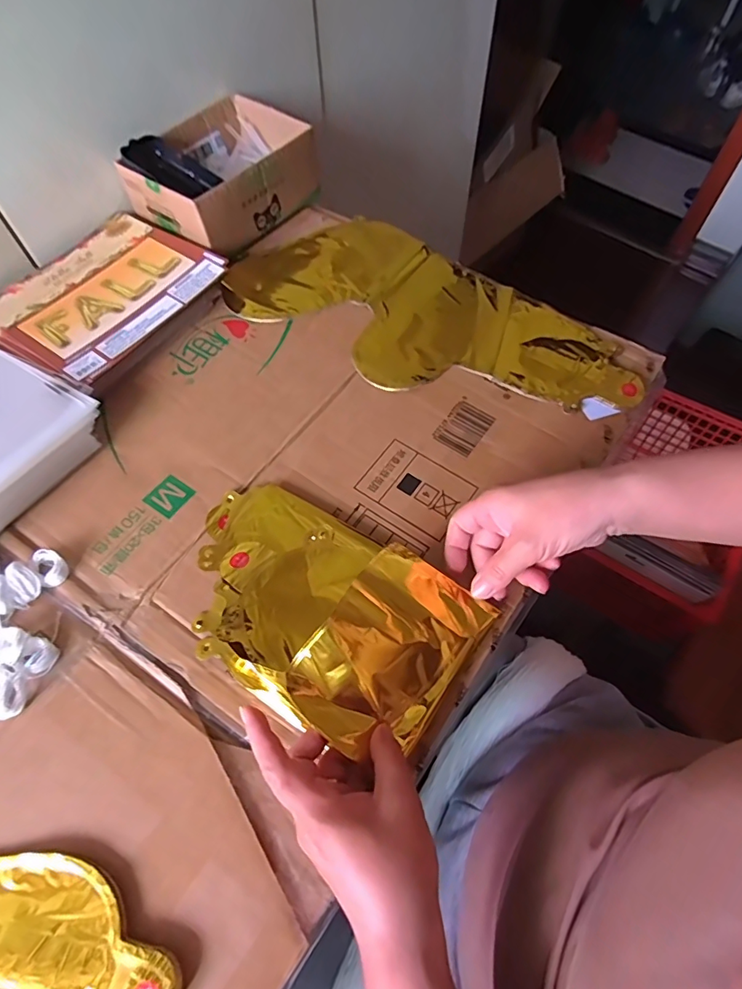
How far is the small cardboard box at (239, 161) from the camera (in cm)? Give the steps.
Edge pixels: (135, 212), (314, 132)
Physical span ≈ 22.6 cm
Apparent span = √((314 - 135)² + (212 - 132)²) = 196 px
Focal length ≈ 490 px
Distance from the camera = focal length · physical span / apparent span = 490 · 22.6 / 196 = 56.5 cm
